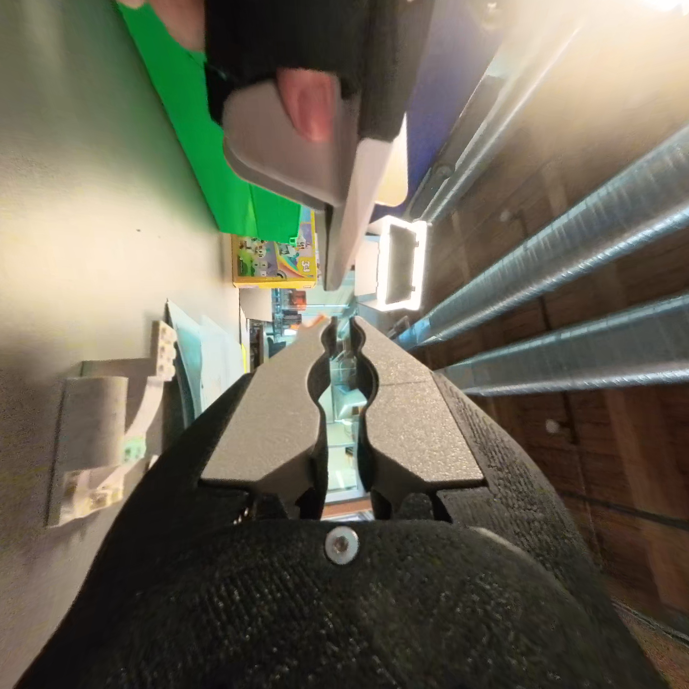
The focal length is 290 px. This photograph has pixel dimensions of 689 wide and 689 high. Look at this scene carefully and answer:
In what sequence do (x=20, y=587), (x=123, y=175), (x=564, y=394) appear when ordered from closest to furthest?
(x=20, y=587) → (x=123, y=175) → (x=564, y=394)

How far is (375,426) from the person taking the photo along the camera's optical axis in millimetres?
77

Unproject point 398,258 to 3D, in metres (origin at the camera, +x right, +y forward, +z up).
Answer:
(0.123, 0.661, 0.196)

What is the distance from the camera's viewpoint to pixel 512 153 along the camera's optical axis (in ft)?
9.814

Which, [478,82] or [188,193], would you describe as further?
[478,82]

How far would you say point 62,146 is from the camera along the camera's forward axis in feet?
0.348

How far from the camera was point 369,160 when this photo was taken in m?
0.106

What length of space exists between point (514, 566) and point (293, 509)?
2.25 inches

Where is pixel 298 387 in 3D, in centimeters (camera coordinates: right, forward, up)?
(-1.4, 9.0, -1.3)

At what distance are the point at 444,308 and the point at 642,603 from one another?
2803 mm

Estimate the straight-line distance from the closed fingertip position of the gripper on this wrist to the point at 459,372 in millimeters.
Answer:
3434

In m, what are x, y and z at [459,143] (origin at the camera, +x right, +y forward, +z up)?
(0.653, 1.647, 1.148)

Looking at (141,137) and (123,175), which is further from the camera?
(141,137)

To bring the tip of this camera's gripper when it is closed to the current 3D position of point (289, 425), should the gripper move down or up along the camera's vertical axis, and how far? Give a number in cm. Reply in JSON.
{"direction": "down", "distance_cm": 3.5}

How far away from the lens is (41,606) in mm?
90

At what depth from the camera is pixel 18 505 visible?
8.4 cm

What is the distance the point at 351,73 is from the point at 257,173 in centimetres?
5.5

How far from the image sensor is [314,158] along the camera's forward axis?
108 mm

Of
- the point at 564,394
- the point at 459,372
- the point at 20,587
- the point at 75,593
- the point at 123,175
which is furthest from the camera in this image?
the point at 459,372

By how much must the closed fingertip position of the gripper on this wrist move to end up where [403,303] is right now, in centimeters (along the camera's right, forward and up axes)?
(14.3, 54.5, 8.7)

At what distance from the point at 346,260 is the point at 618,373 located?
232.8 centimetres

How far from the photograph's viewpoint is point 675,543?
182.1 centimetres

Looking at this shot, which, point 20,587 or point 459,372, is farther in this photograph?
point 459,372

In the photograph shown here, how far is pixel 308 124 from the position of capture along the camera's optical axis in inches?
4.02

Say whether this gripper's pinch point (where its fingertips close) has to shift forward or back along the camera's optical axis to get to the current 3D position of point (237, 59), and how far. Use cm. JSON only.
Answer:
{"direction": "back", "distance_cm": 6.1}

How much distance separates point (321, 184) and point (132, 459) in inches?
5.15

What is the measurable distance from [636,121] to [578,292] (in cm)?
123.3
